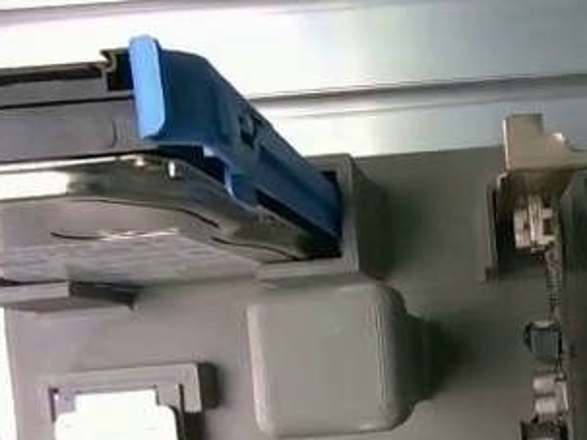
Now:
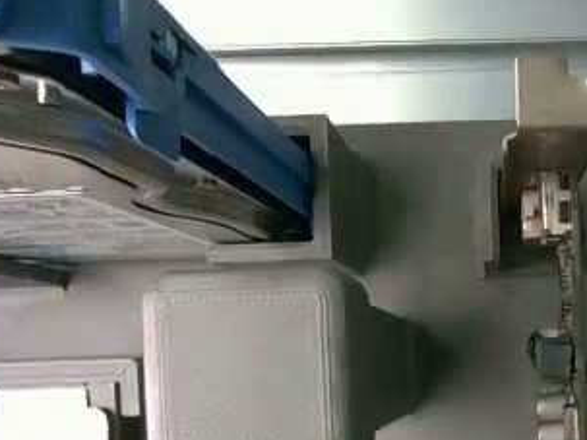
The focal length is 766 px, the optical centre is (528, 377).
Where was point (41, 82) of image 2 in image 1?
[172, 162]
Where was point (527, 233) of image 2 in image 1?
[519, 243]
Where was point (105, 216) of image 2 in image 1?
[185, 248]
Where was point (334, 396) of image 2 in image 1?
[386, 372]
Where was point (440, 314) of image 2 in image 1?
[449, 313]
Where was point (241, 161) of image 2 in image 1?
[292, 200]
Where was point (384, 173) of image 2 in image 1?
[396, 196]
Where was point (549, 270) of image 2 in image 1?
[538, 271]
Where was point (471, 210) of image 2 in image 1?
[471, 223]
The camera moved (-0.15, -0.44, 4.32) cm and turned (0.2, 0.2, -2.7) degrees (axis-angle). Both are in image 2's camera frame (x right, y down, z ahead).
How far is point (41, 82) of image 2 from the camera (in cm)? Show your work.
Match in image 1: (172, 162)
Lens distortion: too large to triangulate
Estimated depth ≈ 9.7 cm
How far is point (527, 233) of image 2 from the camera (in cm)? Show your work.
Match in image 1: (519, 243)
Lens distortion: small
With the camera's turn undone = (519, 243) rotated by (-0.2, -0.2, 2.7) degrees = (523, 245)
Shift in y = 245 − 233 = 12 px
Pixels from centre = 245 − 377 = -132 px
Depth = (focal length × move down − pixels from centre × move ahead) / shift = (766 × (-0.44) − (-132) × 4.32) / 12 = (-337.04 − (-570.24)) / 12 = 233.2 / 12 = 19.4 cm
